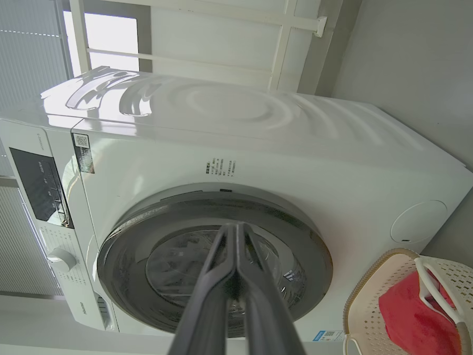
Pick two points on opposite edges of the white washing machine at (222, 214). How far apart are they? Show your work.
Actual size: about 76.7 cm
Edges: (20, 187), (427, 242)
Apparent size = sqrt((427 - 20)^2 + (242 - 187)^2) = 411 px
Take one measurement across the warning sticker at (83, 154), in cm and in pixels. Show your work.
Actual size: about 6.2 cm
Edges: (79, 134), (87, 172)
Apparent size = sqrt((87 - 79)^2 + (172 - 134)^2) = 39 px
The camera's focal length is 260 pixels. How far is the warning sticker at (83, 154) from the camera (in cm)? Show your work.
Depth = focal length * actual size / apparent size = 260 * 6.2 / 39 = 41.3 cm
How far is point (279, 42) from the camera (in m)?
1.023
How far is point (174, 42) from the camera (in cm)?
106.6
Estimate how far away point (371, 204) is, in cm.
44.2
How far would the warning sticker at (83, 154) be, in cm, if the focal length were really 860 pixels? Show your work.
Depth = focal length * actual size / apparent size = 860 * 6.2 / 39 = 136.7 cm
